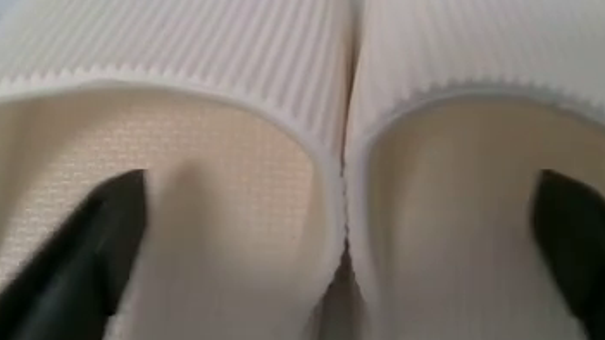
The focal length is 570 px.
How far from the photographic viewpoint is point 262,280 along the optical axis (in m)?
0.14

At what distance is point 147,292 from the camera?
0.453ft

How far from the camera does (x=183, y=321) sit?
13.7 centimetres

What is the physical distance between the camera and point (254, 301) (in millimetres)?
138

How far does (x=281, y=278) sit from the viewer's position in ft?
0.45

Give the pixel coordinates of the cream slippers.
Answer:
[155,62]
